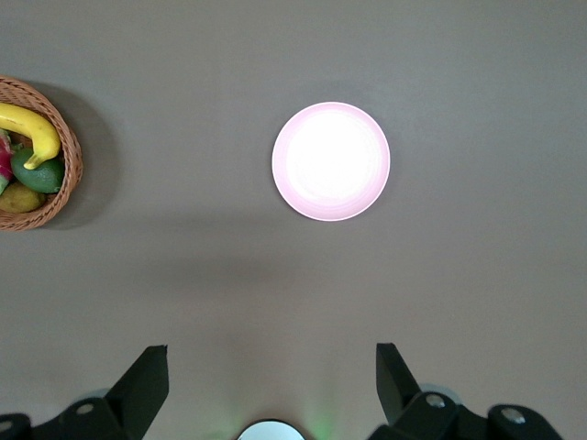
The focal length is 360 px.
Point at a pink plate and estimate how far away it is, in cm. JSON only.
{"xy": [332, 162], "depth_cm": 61.0}
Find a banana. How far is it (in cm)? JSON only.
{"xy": [32, 133], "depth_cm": 55.4}
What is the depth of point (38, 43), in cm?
59.2
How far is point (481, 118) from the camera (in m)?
0.602
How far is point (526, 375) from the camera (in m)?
0.684
